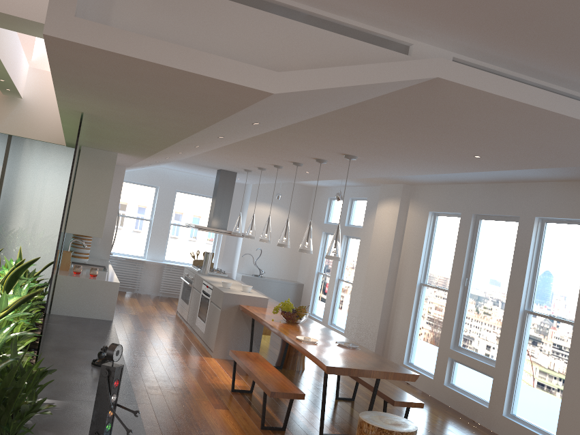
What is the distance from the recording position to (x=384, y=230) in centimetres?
918

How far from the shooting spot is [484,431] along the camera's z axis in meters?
6.35

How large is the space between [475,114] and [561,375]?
365cm

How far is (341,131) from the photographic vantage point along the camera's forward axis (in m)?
4.50

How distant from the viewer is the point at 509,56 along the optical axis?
110 inches

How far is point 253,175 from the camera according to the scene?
990 cm

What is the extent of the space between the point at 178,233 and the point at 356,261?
407 cm

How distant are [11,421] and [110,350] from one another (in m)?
0.59

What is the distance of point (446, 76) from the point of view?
2713 millimetres

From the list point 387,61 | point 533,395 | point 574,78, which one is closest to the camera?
point 387,61

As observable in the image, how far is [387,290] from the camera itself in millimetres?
8845

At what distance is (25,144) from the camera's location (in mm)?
7191

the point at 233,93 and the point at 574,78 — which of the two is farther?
the point at 574,78

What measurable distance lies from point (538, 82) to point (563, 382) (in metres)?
3.78

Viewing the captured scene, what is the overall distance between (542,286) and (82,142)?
503cm

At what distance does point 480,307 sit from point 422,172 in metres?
2.09

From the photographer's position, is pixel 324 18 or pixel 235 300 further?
pixel 235 300

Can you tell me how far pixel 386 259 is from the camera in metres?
8.97

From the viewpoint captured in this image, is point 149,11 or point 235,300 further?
point 235,300

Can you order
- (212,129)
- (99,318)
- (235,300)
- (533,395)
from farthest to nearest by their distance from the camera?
(235,300), (99,318), (533,395), (212,129)

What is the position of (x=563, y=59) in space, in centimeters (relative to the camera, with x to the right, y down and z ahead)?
(124, -71, 271)

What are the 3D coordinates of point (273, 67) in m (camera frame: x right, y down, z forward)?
(-0.07, -0.64, 2.58)

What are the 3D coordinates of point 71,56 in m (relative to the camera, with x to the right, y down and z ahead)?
(-0.88, -0.64, 2.44)
